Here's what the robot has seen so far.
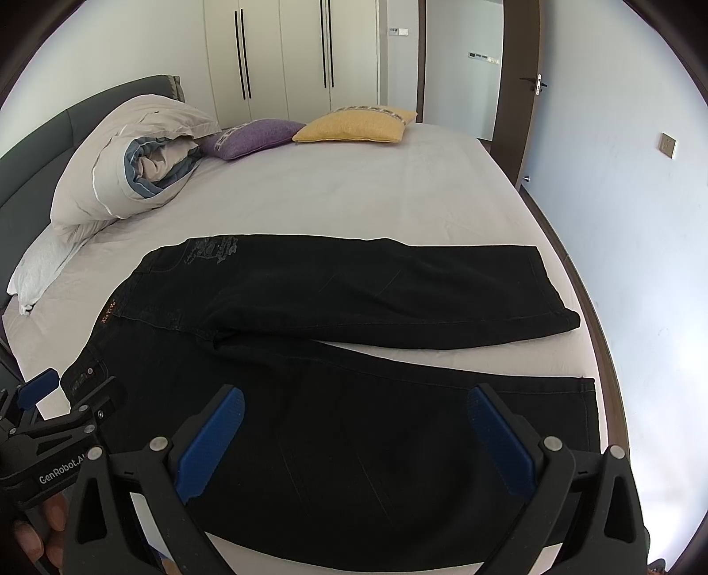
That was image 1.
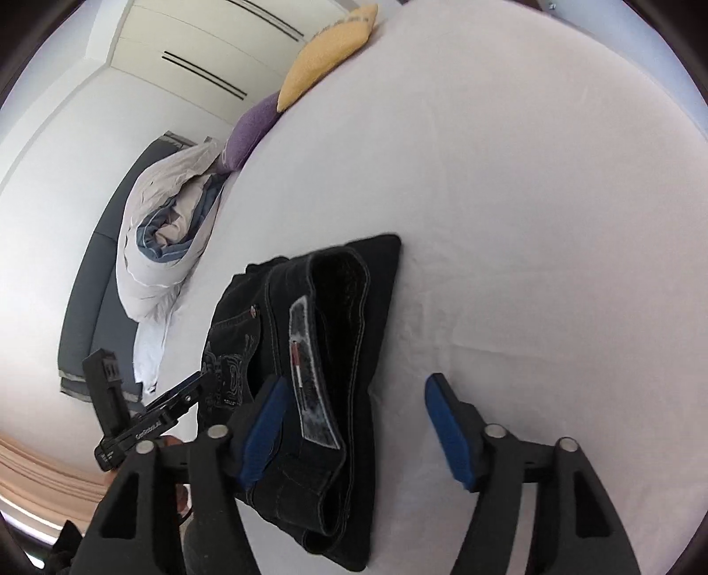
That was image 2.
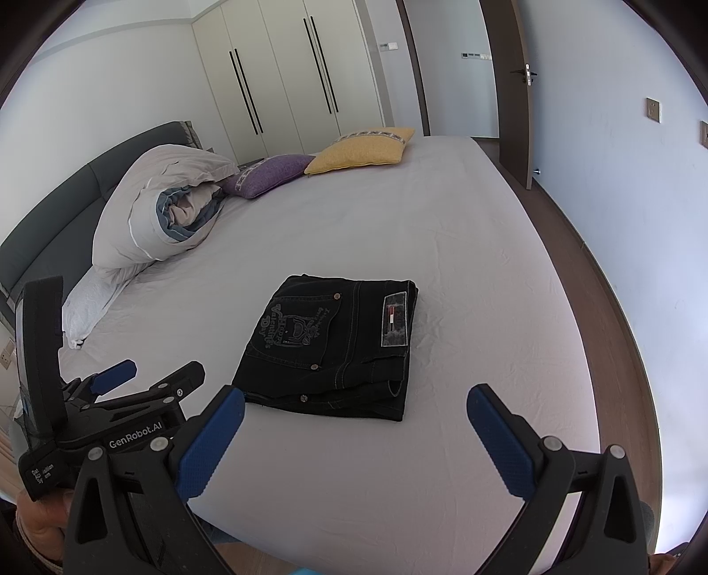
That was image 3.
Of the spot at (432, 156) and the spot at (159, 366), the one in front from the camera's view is the spot at (159, 366).
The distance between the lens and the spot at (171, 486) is 0.049 metres.
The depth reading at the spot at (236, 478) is 0.279 metres.
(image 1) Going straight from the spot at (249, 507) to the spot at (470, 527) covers 0.197 metres.
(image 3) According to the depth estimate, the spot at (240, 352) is 0.441 metres from the camera.
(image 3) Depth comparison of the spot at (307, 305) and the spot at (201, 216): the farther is the spot at (201, 216).
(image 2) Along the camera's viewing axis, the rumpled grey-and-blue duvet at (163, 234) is 0.735 metres out.
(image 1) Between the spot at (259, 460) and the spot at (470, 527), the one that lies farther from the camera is the spot at (259, 460).
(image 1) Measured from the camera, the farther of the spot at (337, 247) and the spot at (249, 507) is the spot at (337, 247).
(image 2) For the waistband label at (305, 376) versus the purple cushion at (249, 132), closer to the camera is the waistband label.
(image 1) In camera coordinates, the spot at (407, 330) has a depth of 0.294 metres.
